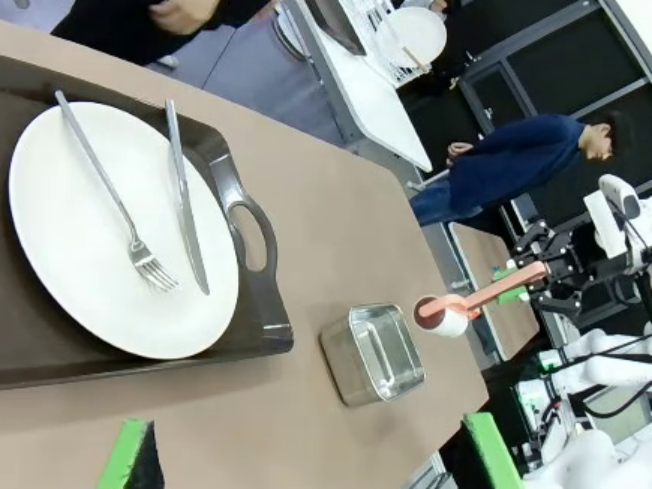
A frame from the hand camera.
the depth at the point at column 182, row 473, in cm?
40.4 cm
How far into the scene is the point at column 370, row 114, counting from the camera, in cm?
151.7 cm
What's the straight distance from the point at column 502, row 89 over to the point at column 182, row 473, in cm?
459.7 cm
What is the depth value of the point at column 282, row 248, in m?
0.703 m
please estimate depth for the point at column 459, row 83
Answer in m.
4.643 m
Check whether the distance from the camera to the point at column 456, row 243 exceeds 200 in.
no
